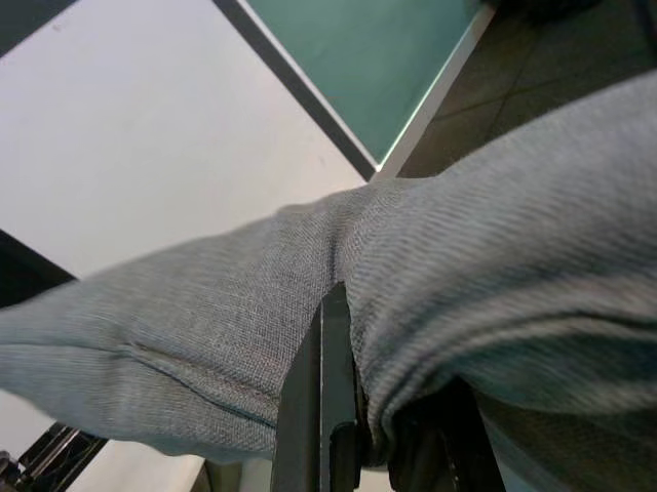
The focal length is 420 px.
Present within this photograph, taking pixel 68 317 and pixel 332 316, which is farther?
pixel 68 317

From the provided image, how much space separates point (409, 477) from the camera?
0.224ft

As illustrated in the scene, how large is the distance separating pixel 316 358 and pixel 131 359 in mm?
78

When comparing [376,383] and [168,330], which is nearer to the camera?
[376,383]

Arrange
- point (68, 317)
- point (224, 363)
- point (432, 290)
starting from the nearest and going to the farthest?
1. point (432, 290)
2. point (224, 363)
3. point (68, 317)

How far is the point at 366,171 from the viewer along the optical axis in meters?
1.426

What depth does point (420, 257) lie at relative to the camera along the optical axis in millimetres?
65

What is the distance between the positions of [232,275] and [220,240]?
0.027 m

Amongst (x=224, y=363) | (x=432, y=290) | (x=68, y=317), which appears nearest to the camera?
(x=432, y=290)

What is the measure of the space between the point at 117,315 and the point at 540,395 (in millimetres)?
122

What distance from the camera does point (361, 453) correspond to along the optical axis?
69 millimetres

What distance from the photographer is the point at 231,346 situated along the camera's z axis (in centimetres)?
10.8

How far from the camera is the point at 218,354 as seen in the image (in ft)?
0.354

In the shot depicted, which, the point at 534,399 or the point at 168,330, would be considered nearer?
the point at 534,399

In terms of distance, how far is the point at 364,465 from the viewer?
0.072 meters

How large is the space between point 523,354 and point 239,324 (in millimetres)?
74

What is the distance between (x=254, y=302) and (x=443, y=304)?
6.7cm

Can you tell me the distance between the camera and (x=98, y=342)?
131mm

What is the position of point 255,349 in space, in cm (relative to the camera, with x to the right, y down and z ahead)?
(-1.9, 2.7, 10.6)

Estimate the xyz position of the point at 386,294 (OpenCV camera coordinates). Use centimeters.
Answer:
(1.0, 0.9, 7.0)

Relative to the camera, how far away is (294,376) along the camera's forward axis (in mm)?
72

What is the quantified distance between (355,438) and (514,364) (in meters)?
0.027

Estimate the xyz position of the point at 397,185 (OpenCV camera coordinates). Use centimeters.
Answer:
(2.0, -1.7, 11.9)
